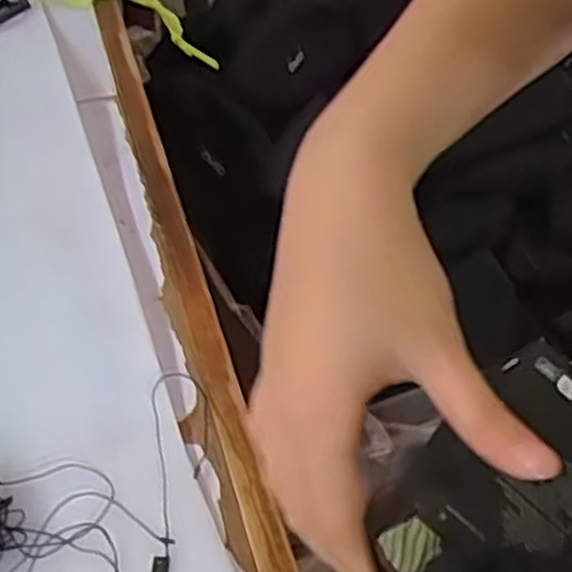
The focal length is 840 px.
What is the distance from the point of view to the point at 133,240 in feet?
1.596

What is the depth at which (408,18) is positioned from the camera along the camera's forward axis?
0.329 meters

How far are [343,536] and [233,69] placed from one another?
55.3 cm

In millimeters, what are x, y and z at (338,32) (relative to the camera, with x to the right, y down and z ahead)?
(49, -233, 807)

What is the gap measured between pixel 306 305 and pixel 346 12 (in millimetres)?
576

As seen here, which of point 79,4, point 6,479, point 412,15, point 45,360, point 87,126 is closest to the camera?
point 412,15

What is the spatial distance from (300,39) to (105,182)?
334 mm

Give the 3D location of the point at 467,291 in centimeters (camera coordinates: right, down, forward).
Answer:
(16.5, 0.6, 76.3)

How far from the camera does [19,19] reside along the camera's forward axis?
0.607 m

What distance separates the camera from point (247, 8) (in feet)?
3.059

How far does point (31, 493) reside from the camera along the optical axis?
363 mm

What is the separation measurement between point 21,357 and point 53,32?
0.285m

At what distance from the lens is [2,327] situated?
0.432 meters

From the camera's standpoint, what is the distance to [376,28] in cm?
83.4

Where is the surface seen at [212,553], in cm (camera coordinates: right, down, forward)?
(-3.2, 11.4, 34.8)

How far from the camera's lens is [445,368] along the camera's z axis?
0.278 meters

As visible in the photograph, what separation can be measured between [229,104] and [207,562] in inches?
20.18

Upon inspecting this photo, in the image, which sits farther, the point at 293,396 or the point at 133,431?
the point at 133,431

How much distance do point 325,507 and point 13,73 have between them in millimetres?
398

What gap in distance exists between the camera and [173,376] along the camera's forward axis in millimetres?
407

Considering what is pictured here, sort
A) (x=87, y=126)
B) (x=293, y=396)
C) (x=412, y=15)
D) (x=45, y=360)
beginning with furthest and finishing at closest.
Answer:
1. (x=87, y=126)
2. (x=45, y=360)
3. (x=412, y=15)
4. (x=293, y=396)

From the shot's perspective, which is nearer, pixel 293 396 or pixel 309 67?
pixel 293 396

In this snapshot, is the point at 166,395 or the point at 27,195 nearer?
the point at 166,395
